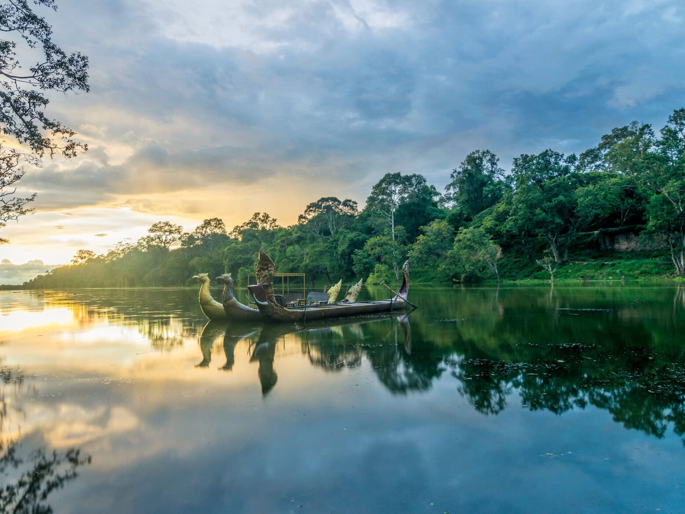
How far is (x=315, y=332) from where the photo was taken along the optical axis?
39.3ft

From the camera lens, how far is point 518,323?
494 inches

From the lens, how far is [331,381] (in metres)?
6.54

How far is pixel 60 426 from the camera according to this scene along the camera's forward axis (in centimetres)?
467

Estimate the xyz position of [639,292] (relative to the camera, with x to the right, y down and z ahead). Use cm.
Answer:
(1497, 182, 2224)

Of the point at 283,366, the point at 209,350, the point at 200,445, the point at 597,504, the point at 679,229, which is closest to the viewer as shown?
the point at 597,504

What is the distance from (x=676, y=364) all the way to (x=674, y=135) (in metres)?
37.2

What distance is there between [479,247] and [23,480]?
39.6 metres

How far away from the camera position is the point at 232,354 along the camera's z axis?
8777 mm

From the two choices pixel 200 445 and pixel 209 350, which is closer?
pixel 200 445

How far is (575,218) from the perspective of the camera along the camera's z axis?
40.3m

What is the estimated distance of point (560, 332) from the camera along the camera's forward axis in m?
10.7

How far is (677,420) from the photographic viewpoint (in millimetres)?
4680

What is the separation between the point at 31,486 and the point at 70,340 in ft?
28.7

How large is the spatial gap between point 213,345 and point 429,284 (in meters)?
34.4

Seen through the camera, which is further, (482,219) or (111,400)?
(482,219)

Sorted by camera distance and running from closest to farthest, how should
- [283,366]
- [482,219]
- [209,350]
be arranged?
[283,366] → [209,350] → [482,219]

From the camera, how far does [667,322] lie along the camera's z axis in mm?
11721

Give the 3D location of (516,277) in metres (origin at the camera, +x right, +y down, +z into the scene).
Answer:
(16.40, 1.98, 40.92)

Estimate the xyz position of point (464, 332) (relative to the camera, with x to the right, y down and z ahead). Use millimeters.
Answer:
(3120, 1954, 11116)

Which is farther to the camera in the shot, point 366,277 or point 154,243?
point 154,243

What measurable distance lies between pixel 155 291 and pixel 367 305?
37.6 metres

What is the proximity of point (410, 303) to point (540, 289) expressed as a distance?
46.0 ft
